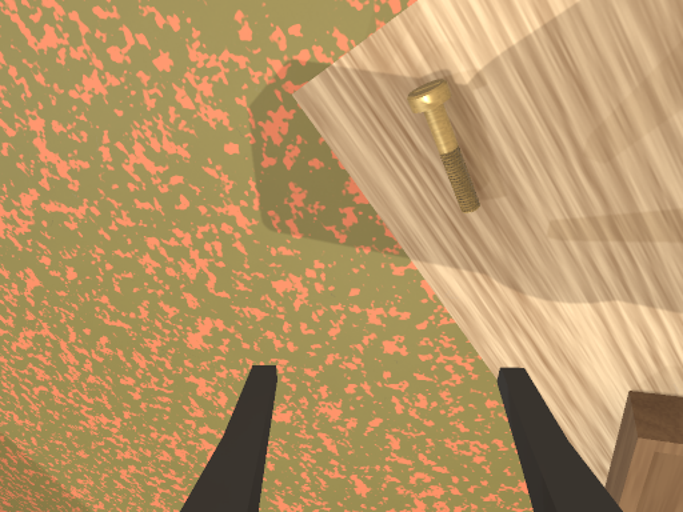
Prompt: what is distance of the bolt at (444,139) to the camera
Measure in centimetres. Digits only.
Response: 13.9

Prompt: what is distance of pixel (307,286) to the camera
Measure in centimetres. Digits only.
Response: 19.8

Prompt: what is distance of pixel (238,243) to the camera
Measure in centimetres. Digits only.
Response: 19.6

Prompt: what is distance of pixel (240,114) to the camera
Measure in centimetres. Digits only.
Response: 16.3

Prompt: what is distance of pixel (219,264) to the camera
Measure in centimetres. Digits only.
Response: 20.5

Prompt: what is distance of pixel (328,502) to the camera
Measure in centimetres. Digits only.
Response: 28.7

